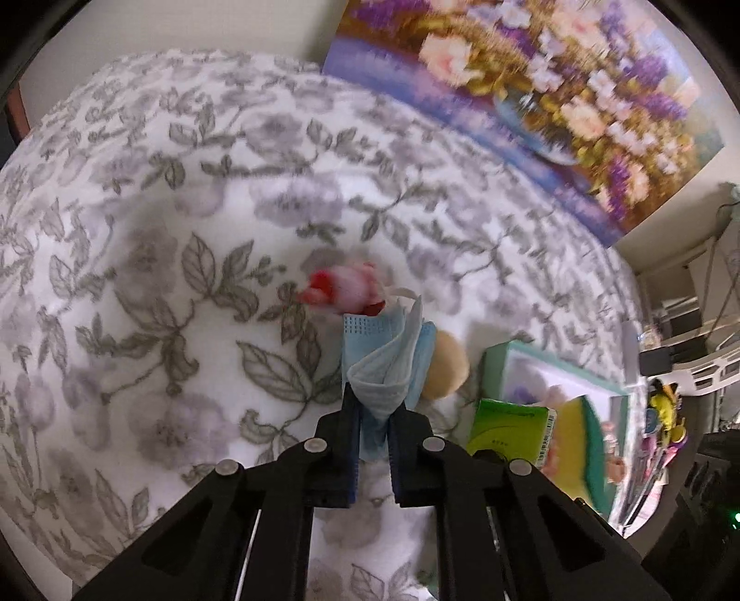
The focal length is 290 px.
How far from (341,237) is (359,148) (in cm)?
11.8

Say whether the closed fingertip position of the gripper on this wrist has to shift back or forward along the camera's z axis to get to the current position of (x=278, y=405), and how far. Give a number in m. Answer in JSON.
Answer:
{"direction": "forward", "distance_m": 0.040}

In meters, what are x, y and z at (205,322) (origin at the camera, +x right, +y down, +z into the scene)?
(-0.110, 0.004, 0.168)

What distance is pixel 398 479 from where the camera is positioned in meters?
0.068

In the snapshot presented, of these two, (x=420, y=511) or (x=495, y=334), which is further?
(x=495, y=334)

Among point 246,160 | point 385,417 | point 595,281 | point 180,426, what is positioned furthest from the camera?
point 595,281

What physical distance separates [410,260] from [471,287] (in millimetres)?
64

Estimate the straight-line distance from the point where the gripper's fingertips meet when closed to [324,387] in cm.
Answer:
6.1

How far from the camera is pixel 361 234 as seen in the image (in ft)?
0.737

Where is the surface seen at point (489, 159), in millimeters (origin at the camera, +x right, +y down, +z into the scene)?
(170, -224, 330)

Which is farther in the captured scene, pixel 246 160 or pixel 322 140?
pixel 322 140

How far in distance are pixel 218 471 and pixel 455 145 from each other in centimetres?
40.0

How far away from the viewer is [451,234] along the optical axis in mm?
257

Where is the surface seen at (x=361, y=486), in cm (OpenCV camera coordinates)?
(-0.5, 11.6, 17.1)

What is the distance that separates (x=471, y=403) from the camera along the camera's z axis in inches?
8.49

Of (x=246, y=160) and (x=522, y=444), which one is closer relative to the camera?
(x=522, y=444)

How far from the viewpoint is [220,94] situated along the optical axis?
0.224 m

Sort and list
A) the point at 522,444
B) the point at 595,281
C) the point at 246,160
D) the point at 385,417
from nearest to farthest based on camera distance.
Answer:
the point at 385,417
the point at 522,444
the point at 246,160
the point at 595,281

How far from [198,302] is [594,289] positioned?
0.500 meters

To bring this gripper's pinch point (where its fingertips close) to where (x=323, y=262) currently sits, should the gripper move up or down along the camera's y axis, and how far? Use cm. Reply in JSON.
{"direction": "up", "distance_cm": 7.6}

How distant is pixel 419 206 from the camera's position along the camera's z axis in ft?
0.834

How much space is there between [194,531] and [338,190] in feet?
0.788

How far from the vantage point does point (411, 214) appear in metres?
0.248

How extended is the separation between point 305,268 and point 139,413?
6.33 inches

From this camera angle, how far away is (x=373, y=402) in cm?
10.1

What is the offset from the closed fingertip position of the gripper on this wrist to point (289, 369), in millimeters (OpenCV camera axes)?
(-51, -1, 49)

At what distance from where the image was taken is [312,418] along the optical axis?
17.5 centimetres
